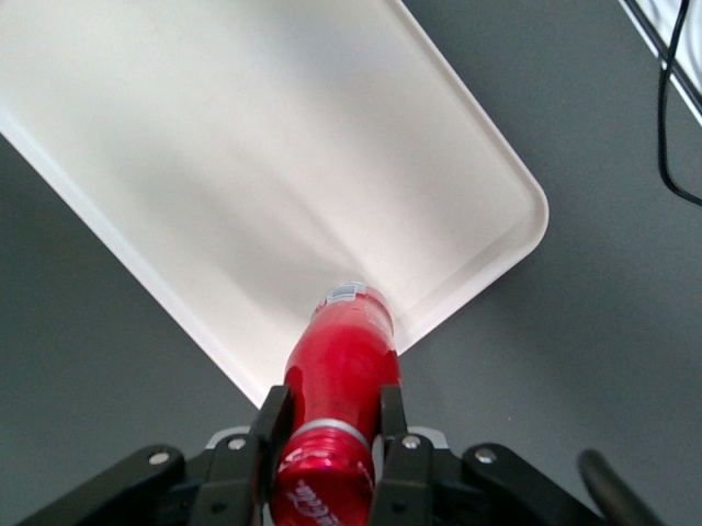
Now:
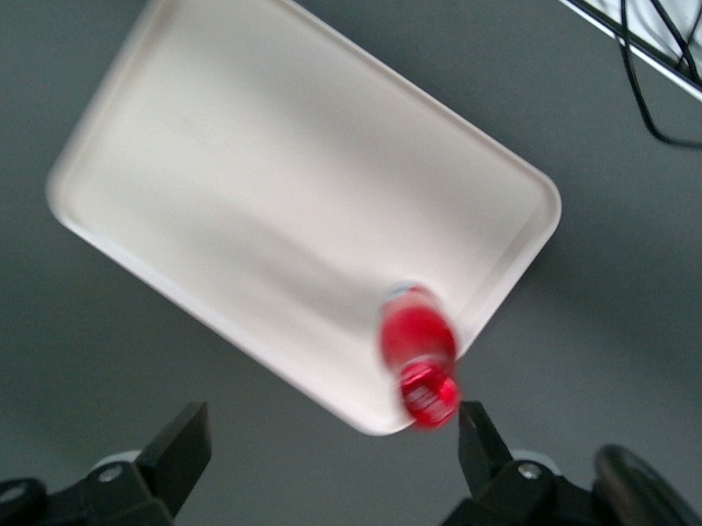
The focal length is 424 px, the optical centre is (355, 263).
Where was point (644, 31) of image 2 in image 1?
[690, 60]
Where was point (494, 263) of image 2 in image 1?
[457, 268]
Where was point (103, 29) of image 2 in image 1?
out of view
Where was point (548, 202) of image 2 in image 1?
[535, 218]
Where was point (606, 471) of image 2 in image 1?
on the gripper
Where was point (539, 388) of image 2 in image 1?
[465, 414]
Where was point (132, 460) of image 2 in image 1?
on the gripper
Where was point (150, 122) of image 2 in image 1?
out of view
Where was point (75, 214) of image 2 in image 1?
out of view
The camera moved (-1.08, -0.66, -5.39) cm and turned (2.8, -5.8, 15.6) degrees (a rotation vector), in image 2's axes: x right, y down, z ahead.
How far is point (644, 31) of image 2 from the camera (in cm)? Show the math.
Same point in image 1: (690, 60)
Lens distortion: small
With the camera's turn undone = (690, 60) rotated by (-2.8, 5.8, -15.6) degrees = (684, -23)
Shift in y = -23 − 31 = -54 px
Pixels from centre = -23 − 263 = -286 px
Depth = (focal length × move down − pixels from centre × move ahead) ÷ shift = (424 × (-0.66) − (-286) × (-5.39)) ÷ (-54) = (-279.84 − 1541.54) ÷ (-54) = -1821.38 ÷ (-54) = 33.7 cm
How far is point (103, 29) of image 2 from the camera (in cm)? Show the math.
Same point in image 1: out of view, so can't triangulate
Depth by eye ≈ 36.9 cm
